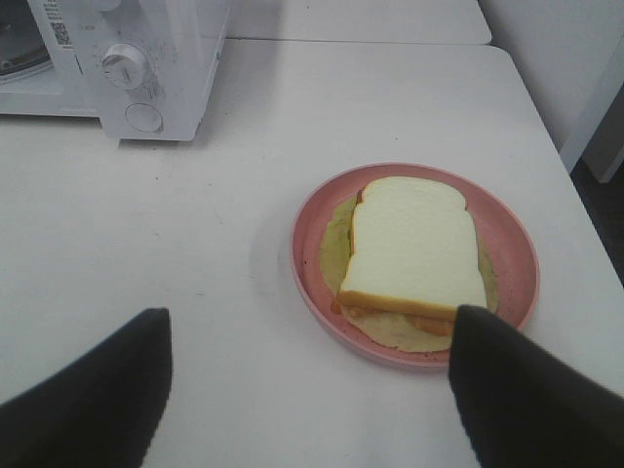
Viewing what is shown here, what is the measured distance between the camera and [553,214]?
47.7 cm

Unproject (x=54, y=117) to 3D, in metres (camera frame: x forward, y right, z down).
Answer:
(0.558, -0.292, -0.110)

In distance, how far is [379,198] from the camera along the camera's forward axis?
1.359 feet

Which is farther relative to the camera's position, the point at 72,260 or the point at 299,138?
the point at 299,138

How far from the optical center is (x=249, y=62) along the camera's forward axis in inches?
25.62

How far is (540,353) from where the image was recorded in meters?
0.094

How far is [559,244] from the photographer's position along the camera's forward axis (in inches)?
17.81

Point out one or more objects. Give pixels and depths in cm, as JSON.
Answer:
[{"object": "sandwich", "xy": [414, 249], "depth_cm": 37.9}, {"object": "round pink plate", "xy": [304, 255], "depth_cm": 41.7}, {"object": "control panel", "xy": [128, 68], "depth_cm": 43.7}]

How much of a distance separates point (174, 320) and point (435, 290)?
20.5 cm

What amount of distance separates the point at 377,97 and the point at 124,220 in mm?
333

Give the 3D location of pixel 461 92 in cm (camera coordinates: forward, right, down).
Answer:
(61.6, 18.9, -15.4)

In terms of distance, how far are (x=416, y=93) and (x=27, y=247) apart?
18.14 inches

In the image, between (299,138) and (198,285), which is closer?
(198,285)

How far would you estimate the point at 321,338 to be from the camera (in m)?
0.380

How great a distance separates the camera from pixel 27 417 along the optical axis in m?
0.071

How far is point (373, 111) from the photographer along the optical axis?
58.5 cm

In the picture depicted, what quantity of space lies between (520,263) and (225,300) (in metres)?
0.247

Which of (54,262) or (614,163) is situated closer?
(54,262)
